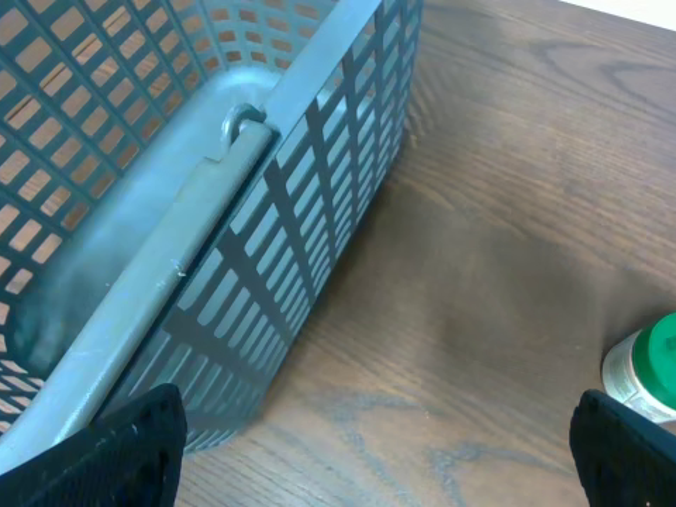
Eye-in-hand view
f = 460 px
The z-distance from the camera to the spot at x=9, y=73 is 36 centimetres.
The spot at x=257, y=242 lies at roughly 21 centimetres from the camera.
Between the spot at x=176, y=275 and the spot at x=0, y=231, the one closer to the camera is the spot at x=176, y=275.
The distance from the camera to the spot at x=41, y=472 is 6 centimetres.
